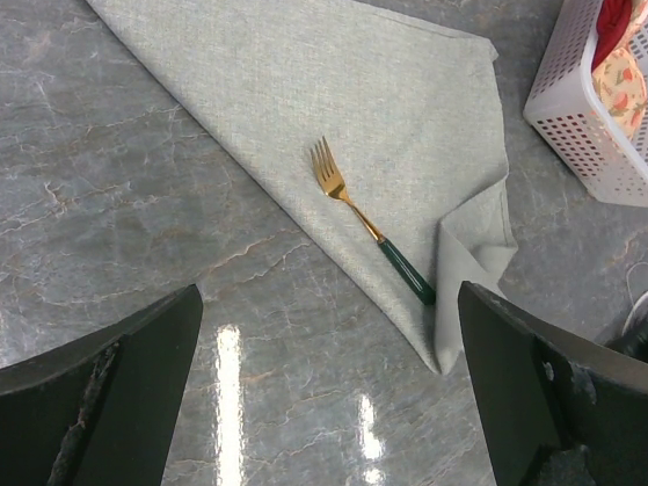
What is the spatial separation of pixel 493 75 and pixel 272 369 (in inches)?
16.05

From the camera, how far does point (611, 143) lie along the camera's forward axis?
48.1 centimetres

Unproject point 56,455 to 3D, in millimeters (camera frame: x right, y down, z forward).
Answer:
(-43, 34, 74)

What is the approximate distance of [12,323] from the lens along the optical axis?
276 millimetres

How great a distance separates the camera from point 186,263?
331 mm

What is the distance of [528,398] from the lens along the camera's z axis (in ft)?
0.315

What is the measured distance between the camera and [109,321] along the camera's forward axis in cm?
30.2

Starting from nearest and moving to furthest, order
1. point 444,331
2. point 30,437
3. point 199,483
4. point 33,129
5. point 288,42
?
point 30,437 → point 33,129 → point 199,483 → point 288,42 → point 444,331

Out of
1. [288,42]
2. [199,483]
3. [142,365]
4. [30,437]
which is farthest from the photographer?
[288,42]

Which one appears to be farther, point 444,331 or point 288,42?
point 444,331

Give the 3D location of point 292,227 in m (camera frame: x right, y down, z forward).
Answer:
(-0.026, -0.013, 0.378)

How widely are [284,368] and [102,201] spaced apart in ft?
0.596

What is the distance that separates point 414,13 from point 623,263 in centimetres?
46.7

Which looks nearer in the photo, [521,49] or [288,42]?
[288,42]

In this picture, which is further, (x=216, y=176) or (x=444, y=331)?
(x=444, y=331)

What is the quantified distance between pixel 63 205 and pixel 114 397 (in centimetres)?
24.5

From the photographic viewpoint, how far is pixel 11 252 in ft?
0.914

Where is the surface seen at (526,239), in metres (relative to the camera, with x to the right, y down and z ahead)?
(0.242, -0.004, 0.535)

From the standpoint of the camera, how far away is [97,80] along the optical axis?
312 mm

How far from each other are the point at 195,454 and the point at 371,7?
423mm

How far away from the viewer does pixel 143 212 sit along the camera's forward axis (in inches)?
12.57

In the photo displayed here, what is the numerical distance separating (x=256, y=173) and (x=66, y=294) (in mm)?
158

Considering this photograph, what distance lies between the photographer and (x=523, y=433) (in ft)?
0.323
